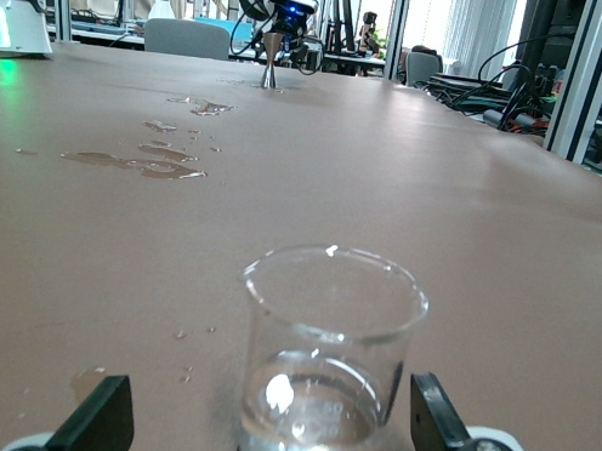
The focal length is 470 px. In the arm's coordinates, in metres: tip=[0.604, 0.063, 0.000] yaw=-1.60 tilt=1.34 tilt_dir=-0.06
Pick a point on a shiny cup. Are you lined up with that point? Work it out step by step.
Shiny cup: at (335, 310)
Where the gripper would land if lowered vertically: (272, 393)
Offset right in the picture ≈ 0.028 m
Offset up in the picture ≈ 0.063 m
Picture right, in the arm's axes = (cos(yaw), sin(yaw)) = (cos(-1.60), sin(-1.60)) = (-0.029, -1.000)
Picture up, in the arm's axes = (-sin(yaw), cos(yaw)) = (1.000, -0.029)
Move = offset right * picture right + offset up * picture up = 0.028 * (-0.029, -1.000) + 0.063 * (1.000, -0.029) = (0.062, -0.030) m
Goal = tip + move = (0.604, 0.063) + (0.062, -0.030) = (0.666, 0.033) m
Length of the move = sqrt(0.062^2 + (-0.030)^2) = 0.069 m
Lined up (within 0.02 m)? 0.069 >= 0.02, so no
